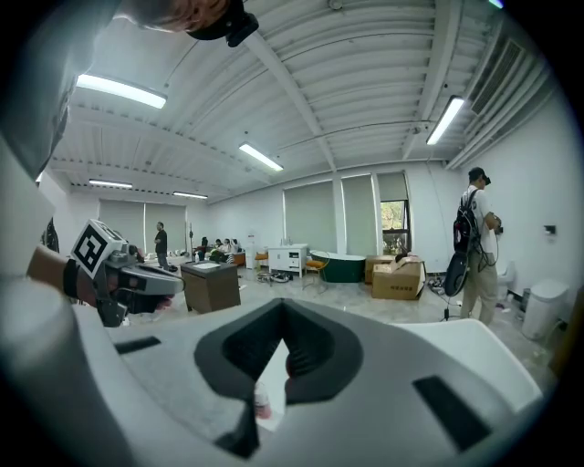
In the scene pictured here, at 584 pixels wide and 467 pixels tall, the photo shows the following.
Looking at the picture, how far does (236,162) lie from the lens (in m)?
2.84

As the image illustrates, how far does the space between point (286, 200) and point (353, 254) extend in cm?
246.9

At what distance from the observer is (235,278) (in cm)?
175.6

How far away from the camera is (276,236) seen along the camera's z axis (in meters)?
4.26

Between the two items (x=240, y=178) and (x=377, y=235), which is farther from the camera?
(x=240, y=178)

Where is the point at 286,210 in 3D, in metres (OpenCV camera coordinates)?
(-0.076, -0.682, 4.127)

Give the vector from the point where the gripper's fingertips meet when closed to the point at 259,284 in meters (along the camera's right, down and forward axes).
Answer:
(-0.682, 1.137, 2.920)

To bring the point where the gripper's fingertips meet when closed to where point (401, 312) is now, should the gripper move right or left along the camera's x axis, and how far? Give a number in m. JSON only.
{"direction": "right", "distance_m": 1.549}

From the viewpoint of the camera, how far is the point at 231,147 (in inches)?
92.12

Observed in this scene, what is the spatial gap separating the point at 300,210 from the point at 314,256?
1504 mm

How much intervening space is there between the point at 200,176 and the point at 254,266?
3.22 metres

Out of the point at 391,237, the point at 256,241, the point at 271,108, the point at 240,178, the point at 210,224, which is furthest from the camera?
the point at 210,224

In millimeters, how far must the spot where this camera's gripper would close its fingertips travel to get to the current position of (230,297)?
1903

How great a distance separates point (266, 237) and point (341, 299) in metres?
2.98

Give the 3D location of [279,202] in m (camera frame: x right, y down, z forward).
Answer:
(-0.303, -0.922, 4.187)

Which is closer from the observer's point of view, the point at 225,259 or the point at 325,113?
the point at 325,113

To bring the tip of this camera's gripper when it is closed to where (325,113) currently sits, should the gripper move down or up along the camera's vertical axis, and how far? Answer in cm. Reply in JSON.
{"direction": "up", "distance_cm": 186.4}

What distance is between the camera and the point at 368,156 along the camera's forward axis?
9.173 feet

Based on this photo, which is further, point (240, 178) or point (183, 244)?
point (183, 244)

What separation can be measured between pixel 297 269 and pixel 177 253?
15.996ft

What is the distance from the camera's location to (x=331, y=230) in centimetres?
357.4

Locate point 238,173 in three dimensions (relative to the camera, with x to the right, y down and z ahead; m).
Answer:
(-1.426, -1.657, 3.559)

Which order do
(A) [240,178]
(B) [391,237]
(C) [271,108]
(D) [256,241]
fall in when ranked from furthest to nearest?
(D) [256,241], (A) [240,178], (B) [391,237], (C) [271,108]

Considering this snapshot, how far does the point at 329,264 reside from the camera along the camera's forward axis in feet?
9.32

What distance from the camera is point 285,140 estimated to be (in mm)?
2330

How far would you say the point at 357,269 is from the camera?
2.69 metres

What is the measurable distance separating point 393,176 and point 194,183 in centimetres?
572.1
